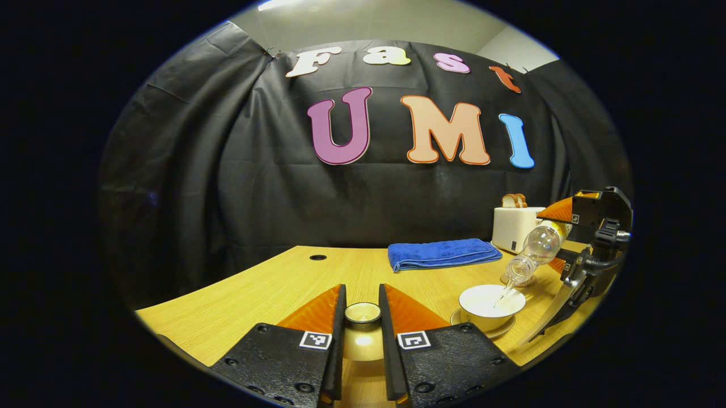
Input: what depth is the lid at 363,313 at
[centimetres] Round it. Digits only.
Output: 10
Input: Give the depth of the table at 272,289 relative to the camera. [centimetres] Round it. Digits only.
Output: 29
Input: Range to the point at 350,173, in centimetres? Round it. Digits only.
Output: 66
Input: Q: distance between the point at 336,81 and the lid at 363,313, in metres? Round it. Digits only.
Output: 0.91
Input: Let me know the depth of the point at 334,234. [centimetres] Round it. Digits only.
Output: 68
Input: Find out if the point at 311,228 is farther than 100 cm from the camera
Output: No.
